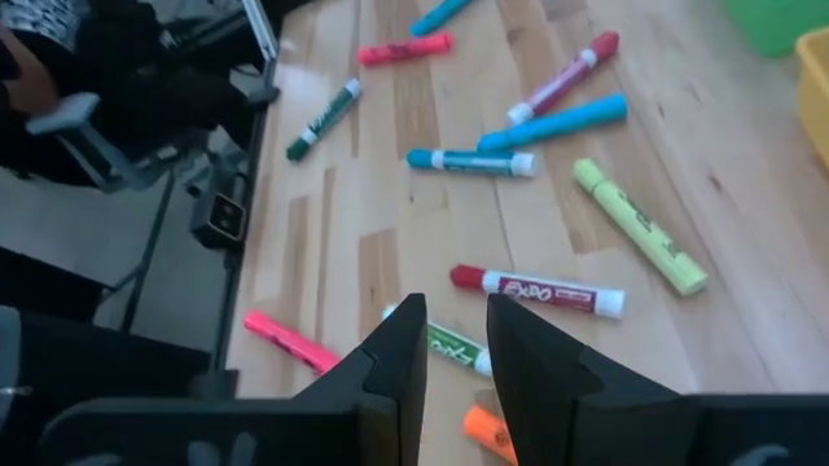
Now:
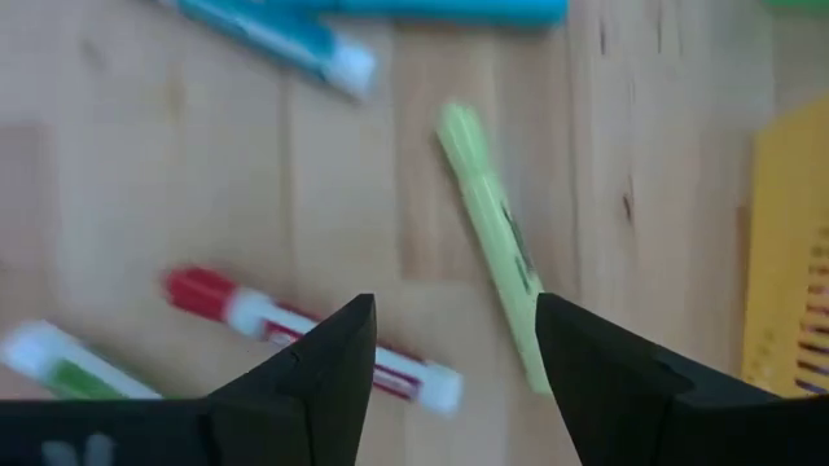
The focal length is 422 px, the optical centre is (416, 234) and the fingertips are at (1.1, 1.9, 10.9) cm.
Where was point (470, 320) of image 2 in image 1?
[624, 265]
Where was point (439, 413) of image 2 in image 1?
[613, 314]
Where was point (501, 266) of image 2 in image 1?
[630, 224]
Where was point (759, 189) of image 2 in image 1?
[813, 141]
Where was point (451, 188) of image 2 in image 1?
[590, 202]
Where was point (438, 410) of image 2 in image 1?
[611, 313]
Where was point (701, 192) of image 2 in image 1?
[770, 159]
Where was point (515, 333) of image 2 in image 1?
[655, 263]
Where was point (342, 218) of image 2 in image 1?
[534, 230]
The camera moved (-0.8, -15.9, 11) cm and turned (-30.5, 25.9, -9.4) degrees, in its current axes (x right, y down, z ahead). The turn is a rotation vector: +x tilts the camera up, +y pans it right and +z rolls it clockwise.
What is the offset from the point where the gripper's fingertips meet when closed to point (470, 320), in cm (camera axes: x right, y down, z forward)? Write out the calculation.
In image 1: (624, 265)
Lens distortion: small
With the camera's turn undone = (624, 265) rotated by (30.5, -25.9, 9.4) degrees = (435, 51)
Shift in y = 51 - 320 = -269 px
Pixels from centre = 51 - 234 = -183 px
Depth = (focal length * move down - pixels from centre * move ahead) / shift = (422 * (-15.9) - (-183) * 11) / (-269) = (-6709.8 - (-2013)) / (-269) = -4696.8 / (-269) = 17.5 cm
Right of the camera = (x - centre x) * depth / focal length = (470 - 416) * 17.5 / 422 = 2.2 cm
Down from the camera = (y - centre y) * depth / focal length = (320 - 234) * 17.5 / 422 = 3.6 cm
Offset = (right, down, depth) - fingertips = (2.2, 3.6, 17.5) - (1.1, 1.9, 10.9) = (1.1, 1.7, 6.6) cm
Would closing now pinch that exact spot? no
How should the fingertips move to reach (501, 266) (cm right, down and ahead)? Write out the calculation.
In image 1: (630, 224)
Lens distortion: small
With the camera's turn undone = (630, 224) rotated by (30.5, -25.9, 9.4) degrees = (452, 9)
Shift in y = 9 - 266 = -257 px
Pixels from centre = 9 - 234 = -225 px
Depth = (focal length * move down - pixels from centre * move ahead) / shift = (422 * (-15.9) - (-225) * 11) / (-257) = (-6709.8 - (-2475)) / (-257) = -4234.8 / (-257) = 16.5 cm
Right of the camera = (x - centre x) * depth / focal length = (501 - 416) * 16.5 / 422 = 3.3 cm
Down from the camera = (y - centre y) * depth / focal length = (266 - 234) * 16.5 / 422 = 1.3 cm
Offset = (right, down, depth) - fingertips = (3.3, 1.3, 16.5) - (1.1, 1.9, 10.9) = (2.2, -0.6, 5.6) cm
Would closing now pinch that exact spot? no
